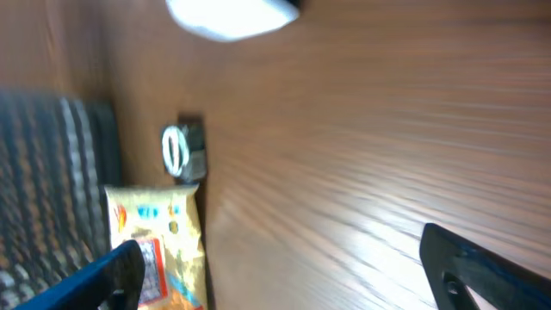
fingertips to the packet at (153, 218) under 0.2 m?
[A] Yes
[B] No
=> B
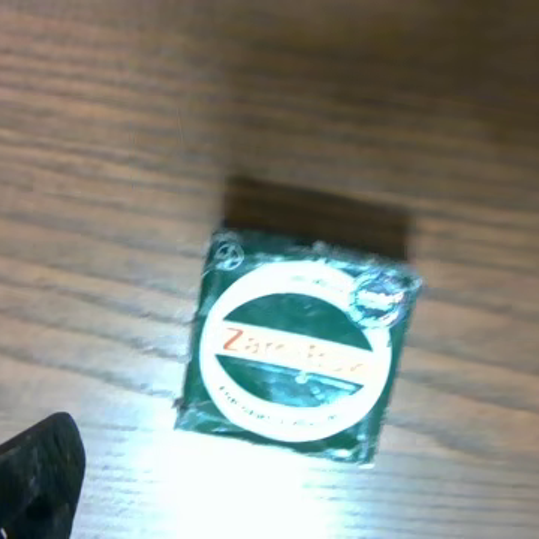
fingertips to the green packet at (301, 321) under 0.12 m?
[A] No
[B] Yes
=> B
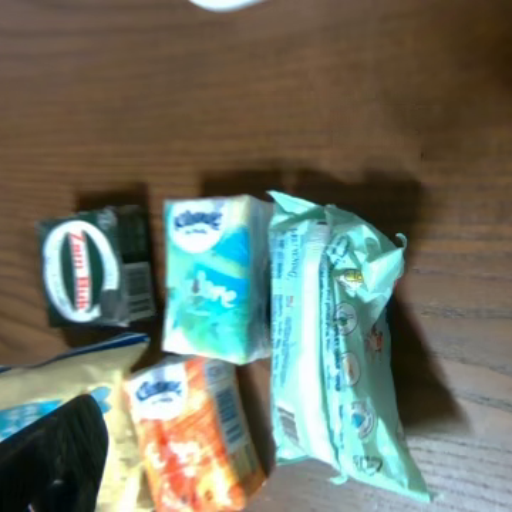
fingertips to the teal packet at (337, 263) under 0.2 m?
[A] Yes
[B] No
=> A
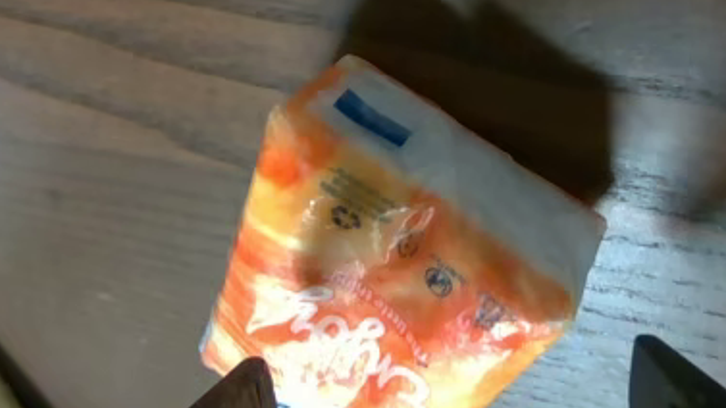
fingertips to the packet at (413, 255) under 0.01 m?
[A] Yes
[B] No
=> B
